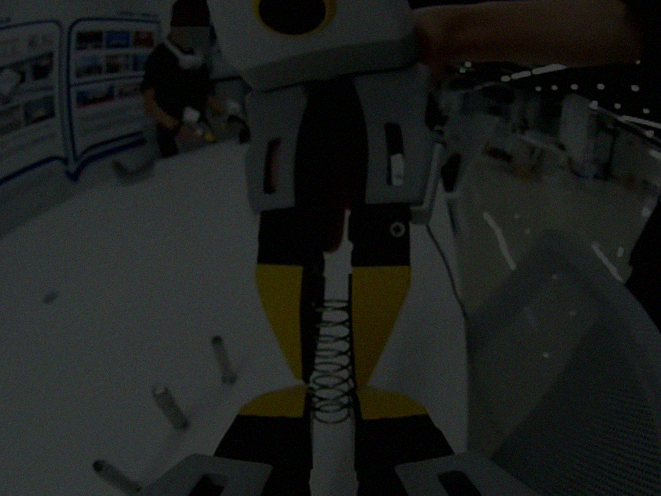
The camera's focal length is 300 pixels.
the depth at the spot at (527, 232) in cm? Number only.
240.6

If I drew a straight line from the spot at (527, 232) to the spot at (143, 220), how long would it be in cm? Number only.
295.8

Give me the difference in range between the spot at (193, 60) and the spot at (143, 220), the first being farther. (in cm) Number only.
51.8

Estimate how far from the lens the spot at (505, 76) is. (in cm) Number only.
467.4

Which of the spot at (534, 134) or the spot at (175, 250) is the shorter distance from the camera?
spot at (175, 250)

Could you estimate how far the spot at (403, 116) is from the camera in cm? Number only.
10.5

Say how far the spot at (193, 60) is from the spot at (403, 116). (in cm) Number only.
146.9

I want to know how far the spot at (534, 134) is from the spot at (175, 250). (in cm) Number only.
635.4

